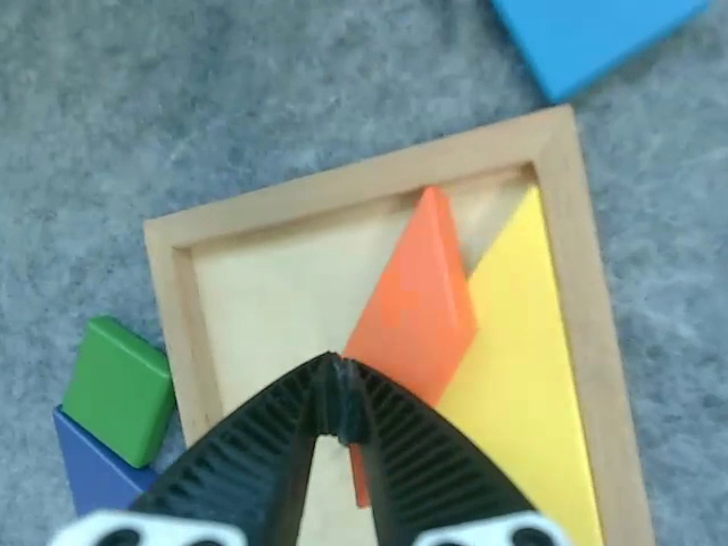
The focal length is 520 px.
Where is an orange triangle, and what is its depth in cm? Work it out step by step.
Location: (413, 334)
Edge pixels: (383, 271), (473, 317)
Size in the image = √((473 − 383)² + (317 − 271)²) = 101 px
Real size ≈ 2.5 cm
Distance = focal length × real size ÷ size in the image = 520 × 2.5 ÷ 101 = 12.9 cm
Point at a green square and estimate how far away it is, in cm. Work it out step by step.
Location: (120, 395)
Edge pixels: (105, 444), (139, 337)
Size in the image = √((139 − 105)² + (444 − 337)²) = 112 px
Real size ≈ 4.3 cm
Distance = focal length × real size ÷ size in the image = 520 × 4.3 ÷ 112 = 20.0 cm
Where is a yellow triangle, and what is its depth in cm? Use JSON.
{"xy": [509, 397], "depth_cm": 12.9}
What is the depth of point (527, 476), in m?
0.129
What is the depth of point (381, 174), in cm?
13.9
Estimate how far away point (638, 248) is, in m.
0.120
